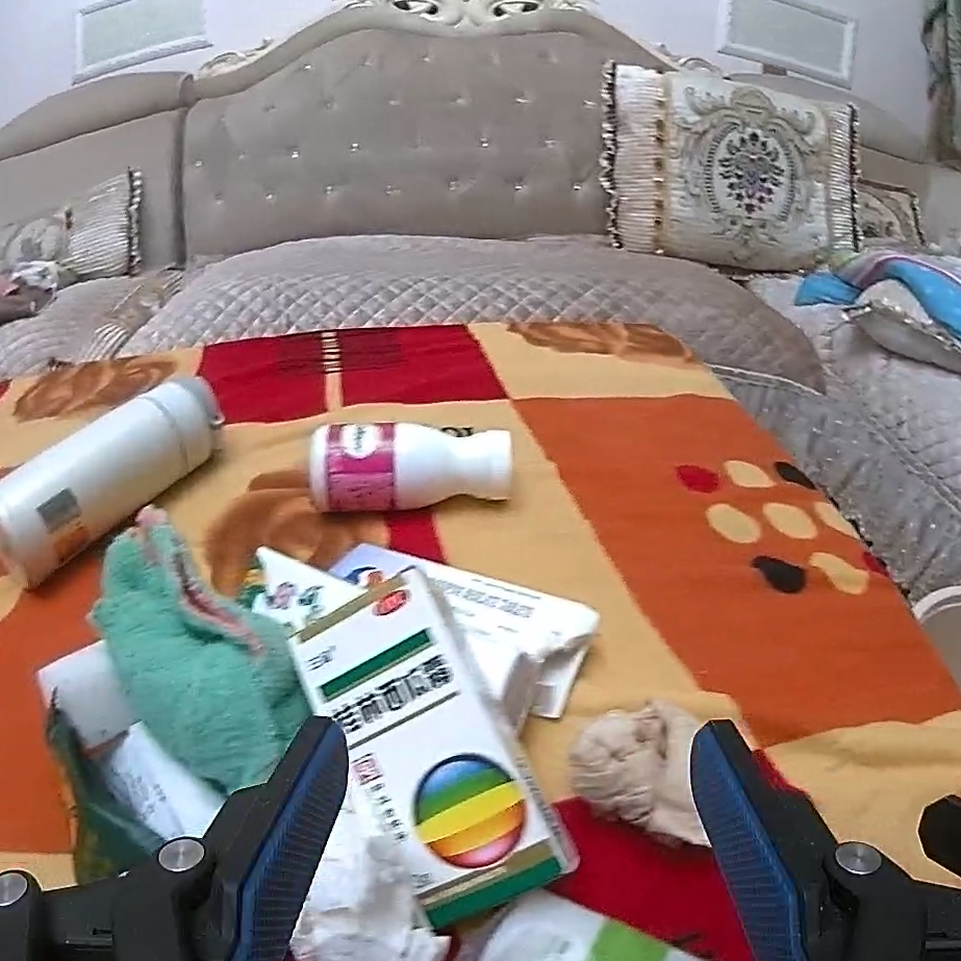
Determine the length of the white bottle seen at (361, 466). Report lengths in mm. Number only. 110
The white bottle seen at (361, 466) — how wide is it in reality (mm)? Number only. 46
Please tell me the depth of the green cloth seen at (205, 674) as seen from the camera. Report lengths in mm. Number only. 182
Along the viewing direction, how far away is the white bottle seen at (361, 466) (mm)? Number only. 330
